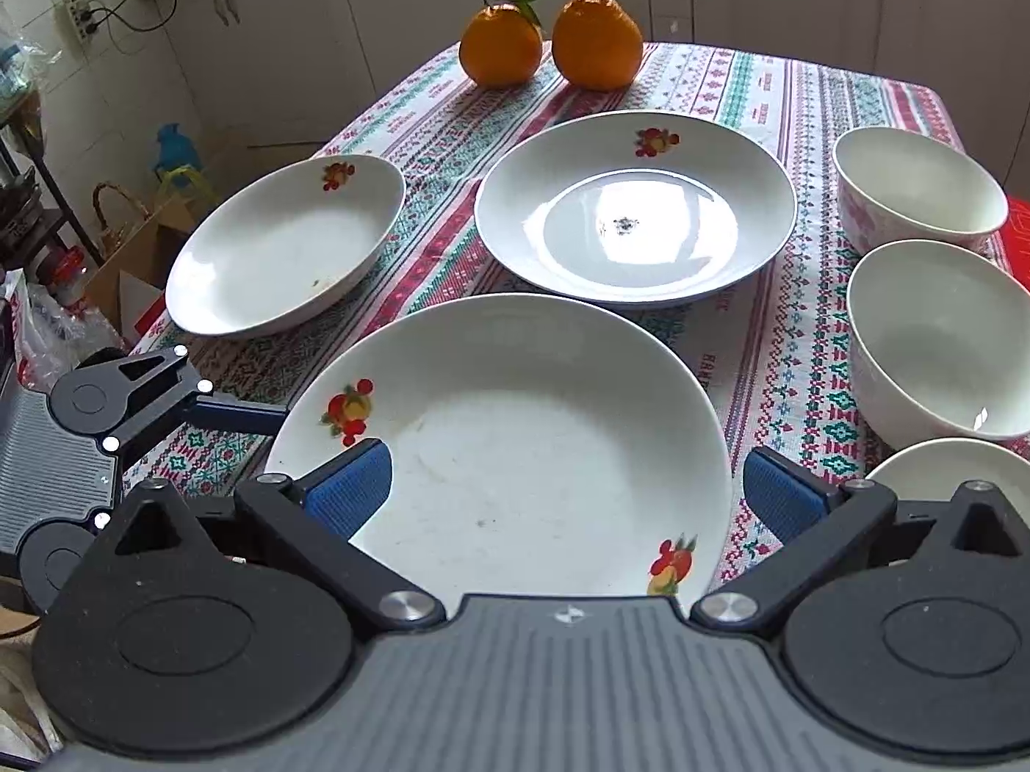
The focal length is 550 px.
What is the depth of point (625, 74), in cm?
43.7
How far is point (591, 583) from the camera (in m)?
0.18
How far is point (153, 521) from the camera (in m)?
0.07
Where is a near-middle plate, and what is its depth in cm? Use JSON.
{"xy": [638, 209], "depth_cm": 32.5}
